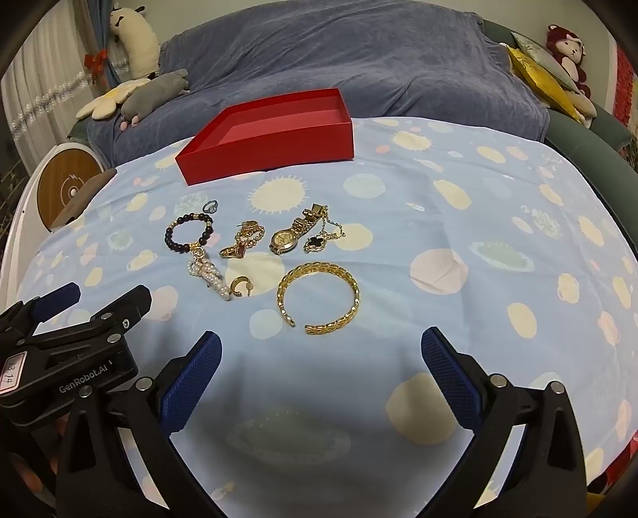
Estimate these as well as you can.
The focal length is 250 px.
Depth of the point at (439, 315) from the viewer? Answer: ~15.4 centimetres
Determine whether the point at (131, 172) is positioned farther from the camera than the point at (429, 342). (yes/no) Answer: yes
depth of the point at (127, 181) Answer: ~37.4 centimetres
how far away is the point at (295, 356) from the camera in this shot Answer: ~14.9 centimetres
Not the pixel distance, the real one: how far is the point at (117, 177) from the point at (127, 181)? Answer: ~8.9 centimetres
How far from the camera would you say the point at (117, 177) is? Answer: ~40.7 centimetres
How much distance separates the camera from the point at (409, 122)? Answer: ~38.2 centimetres
If you stretched a string from the point at (409, 122) straight to the point at (439, 315), how long would it be? Answer: ~37.9 centimetres
